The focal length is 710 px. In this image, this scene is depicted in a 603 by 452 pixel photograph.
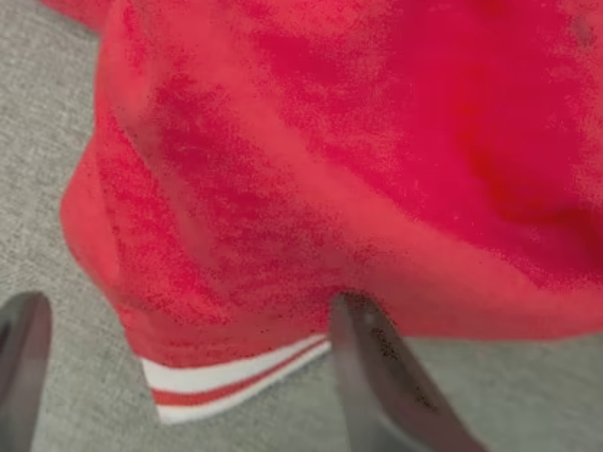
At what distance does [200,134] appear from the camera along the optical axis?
8.9 cm

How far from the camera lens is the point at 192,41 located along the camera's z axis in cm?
8.2

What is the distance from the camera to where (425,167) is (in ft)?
0.344

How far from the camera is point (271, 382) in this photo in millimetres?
142

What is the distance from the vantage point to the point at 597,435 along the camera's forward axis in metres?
0.143

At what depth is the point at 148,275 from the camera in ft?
0.347

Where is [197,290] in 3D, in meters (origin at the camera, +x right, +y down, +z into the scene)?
(-0.016, 0.010, 0.107)

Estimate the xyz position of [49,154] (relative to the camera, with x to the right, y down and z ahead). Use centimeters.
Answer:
(-5.5, -1.6, 14.9)

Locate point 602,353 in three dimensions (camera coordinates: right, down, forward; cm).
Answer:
(5.8, 2.5, 14.5)

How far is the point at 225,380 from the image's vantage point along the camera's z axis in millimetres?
136

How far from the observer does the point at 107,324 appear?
145mm

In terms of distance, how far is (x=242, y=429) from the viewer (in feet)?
0.472
